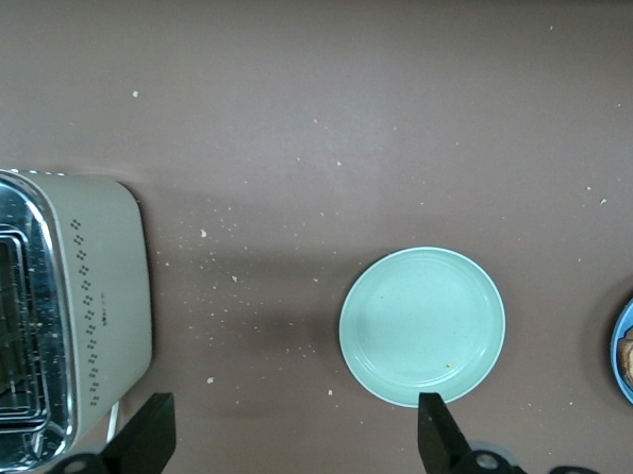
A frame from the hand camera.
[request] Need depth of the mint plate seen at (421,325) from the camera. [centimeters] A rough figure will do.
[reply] Close to 50 cm.
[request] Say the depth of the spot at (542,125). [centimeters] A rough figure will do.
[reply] Close to 48 cm.
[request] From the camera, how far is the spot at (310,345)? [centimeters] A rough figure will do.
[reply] Roughly 51 cm.
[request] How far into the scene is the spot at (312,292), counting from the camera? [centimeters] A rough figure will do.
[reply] Roughly 50 cm.
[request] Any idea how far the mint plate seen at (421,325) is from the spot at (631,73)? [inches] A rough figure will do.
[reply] ~15 in
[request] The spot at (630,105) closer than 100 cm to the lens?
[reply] yes
